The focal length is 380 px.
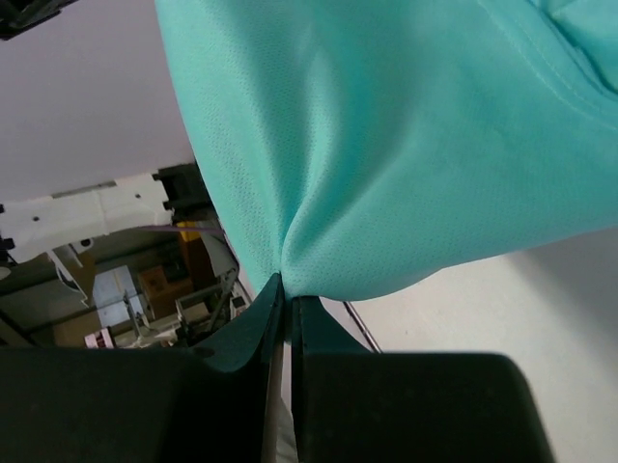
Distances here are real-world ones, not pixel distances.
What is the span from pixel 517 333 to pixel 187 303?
144.23 inches

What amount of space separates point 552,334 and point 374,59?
0.658 feet

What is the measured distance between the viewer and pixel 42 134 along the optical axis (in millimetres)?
711

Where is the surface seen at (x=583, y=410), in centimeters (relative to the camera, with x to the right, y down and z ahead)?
(17.2, 10.9, 23.5)

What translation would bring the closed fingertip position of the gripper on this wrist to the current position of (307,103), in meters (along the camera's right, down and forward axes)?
(0.006, -0.071, 0.003)

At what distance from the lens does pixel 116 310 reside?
4388mm

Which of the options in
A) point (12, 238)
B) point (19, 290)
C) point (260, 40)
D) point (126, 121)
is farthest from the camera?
point (19, 290)

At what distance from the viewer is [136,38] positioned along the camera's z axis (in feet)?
2.185

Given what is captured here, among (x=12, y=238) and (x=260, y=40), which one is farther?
(x=12, y=238)

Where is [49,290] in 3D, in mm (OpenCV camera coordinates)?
(-2903, 598, 4182)

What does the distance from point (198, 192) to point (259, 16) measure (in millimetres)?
436

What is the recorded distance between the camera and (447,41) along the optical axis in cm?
18.1

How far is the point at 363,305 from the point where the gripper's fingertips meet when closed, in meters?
0.311

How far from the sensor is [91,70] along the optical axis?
0.670 meters

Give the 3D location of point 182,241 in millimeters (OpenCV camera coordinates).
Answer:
(-1489, 50, 4452)

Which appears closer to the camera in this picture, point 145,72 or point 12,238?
point 12,238

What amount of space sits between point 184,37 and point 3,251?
43.0 cm

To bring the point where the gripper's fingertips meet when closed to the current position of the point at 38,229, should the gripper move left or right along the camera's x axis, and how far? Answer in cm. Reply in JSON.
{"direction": "left", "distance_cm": 33.4}

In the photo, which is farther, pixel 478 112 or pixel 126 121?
pixel 126 121

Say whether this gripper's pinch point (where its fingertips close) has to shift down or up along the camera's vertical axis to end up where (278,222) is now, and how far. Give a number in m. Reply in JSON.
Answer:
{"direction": "up", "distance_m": 0.022}

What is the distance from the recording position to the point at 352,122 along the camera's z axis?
0.494ft

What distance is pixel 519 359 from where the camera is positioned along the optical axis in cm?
26.7

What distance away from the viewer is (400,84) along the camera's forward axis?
166 mm

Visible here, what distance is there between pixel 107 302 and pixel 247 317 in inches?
194.67

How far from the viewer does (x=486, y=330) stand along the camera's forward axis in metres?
0.286

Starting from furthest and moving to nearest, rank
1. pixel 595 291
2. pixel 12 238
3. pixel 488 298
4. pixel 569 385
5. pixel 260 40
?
1. pixel 12 238
2. pixel 488 298
3. pixel 569 385
4. pixel 595 291
5. pixel 260 40

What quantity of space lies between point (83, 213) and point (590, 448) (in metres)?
0.569
